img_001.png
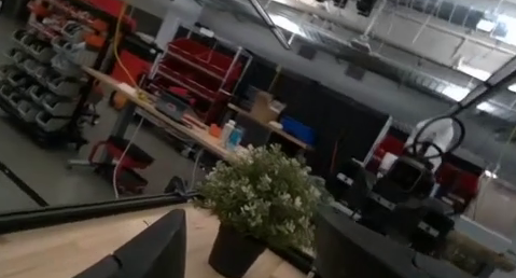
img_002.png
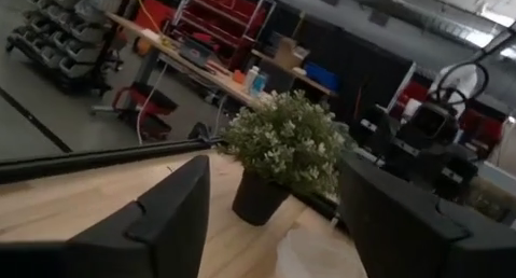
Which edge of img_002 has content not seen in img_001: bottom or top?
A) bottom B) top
A) bottom
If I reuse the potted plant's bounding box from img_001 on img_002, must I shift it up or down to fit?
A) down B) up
B) up
